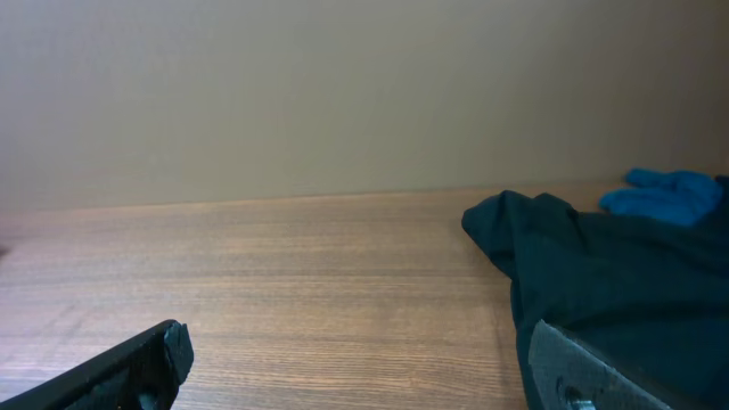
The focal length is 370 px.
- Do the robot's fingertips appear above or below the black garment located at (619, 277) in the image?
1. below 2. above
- 1
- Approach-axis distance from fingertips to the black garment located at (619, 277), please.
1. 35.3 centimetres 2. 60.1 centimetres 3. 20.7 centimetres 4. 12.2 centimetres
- 3
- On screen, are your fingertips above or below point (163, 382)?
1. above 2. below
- 1
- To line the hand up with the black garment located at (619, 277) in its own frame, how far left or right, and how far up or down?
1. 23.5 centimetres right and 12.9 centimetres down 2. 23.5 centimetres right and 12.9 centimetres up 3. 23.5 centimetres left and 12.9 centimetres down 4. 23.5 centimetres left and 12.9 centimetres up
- 1
